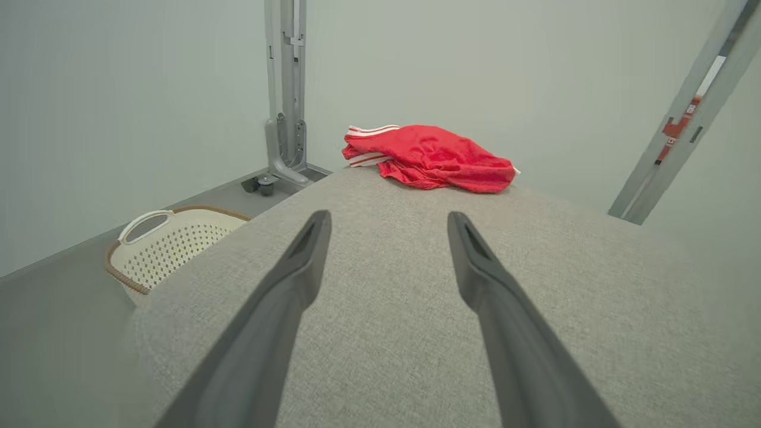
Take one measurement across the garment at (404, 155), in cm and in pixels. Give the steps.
True size ≈ 26.8 cm
Edge pixels: (343, 150), (511, 165)
Size in pixels = √((511 - 343)² + (165 - 150)²) = 169 px
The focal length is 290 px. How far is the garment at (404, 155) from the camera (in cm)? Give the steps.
Depth = focal length · true size / size in pixels = 290 · 26.8 / 169 = 46.0 cm
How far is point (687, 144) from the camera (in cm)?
58.3
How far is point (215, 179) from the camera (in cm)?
82.7
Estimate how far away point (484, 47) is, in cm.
69.2
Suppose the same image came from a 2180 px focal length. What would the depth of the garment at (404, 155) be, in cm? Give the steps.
Depth = focal length · true size / size in pixels = 2180 · 26.8 / 169 = 345.7 cm
